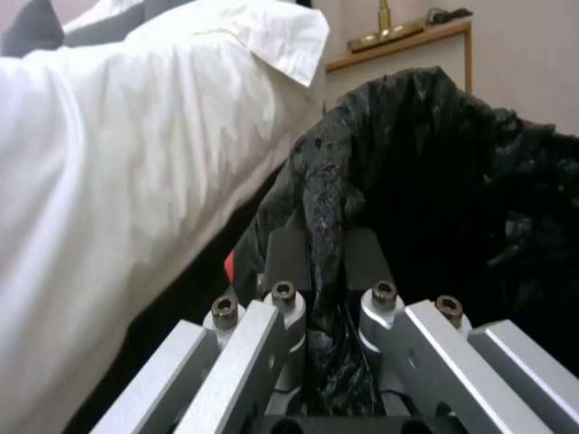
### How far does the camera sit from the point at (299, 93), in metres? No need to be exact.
0.73m.

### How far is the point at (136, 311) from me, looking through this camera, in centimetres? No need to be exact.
36cm.

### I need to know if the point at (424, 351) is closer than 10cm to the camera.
Yes.

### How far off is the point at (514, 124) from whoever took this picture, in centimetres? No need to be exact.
19cm.

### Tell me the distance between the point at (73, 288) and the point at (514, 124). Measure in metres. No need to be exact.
0.36m.

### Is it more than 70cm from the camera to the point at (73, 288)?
No.

